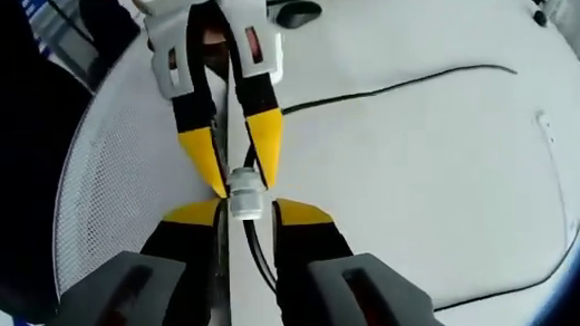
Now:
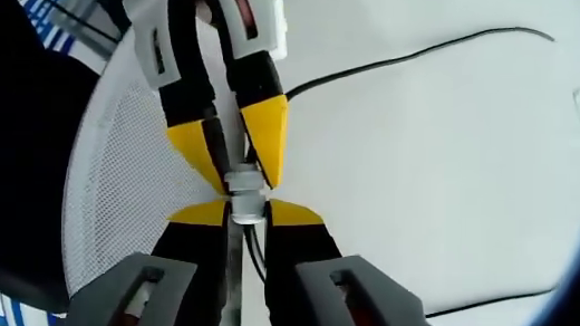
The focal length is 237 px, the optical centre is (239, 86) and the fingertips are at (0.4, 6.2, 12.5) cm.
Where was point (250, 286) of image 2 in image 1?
[237, 284]
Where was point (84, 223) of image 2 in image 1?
[76, 223]
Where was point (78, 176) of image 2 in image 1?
[72, 179]
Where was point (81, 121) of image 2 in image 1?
[79, 126]
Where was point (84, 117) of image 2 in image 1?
[80, 124]
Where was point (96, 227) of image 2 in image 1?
[87, 227]
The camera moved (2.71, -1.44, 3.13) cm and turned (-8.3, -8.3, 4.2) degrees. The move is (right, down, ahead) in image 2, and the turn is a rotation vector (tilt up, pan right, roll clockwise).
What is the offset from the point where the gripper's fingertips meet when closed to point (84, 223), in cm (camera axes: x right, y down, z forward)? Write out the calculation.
Same point in image 1: (76, 223)
Lens distortion: too large to triangulate
Depth by eye ≈ 15.7 cm
Right of the camera ≈ -14.5 cm
Down from the camera ≈ 12.8 cm
Offset = (right, down, depth) - fingertips = (-14.5, 12.8, 15.7) - (0.4, 6.2, 12.5) = (-14.9, 6.6, 3.2) cm
Between the fingers? no
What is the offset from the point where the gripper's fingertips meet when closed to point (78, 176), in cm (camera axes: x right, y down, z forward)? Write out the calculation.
Same point in image 1: (72, 179)
Lens distortion: significant, but it mostly cancels in the depth
With the camera's turn undone = (72, 179) rotated by (8.3, 8.3, -4.2) degrees = (130, 145)
Shift in x = 130 - 78 = 52 px
Pixels from centre = 130 - 239 = -109 px
Depth = (focal length × move right - pixels from centre × move ahead) / shift = (237 × 2.71 - (-109) × 3.13) / 52 = (642.27 - (-341.17)) / 52 = 983.44 / 52 = 18.9 cm
Right of the camera ≈ -16.5 cm
Down from the camera ≈ 9.3 cm
Offset = (right, down, depth) - fingertips = (-16.5, 9.3, 18.9) - (0.4, 6.2, 12.5) = (-16.9, 3.1, 6.4) cm
Between the fingers? no
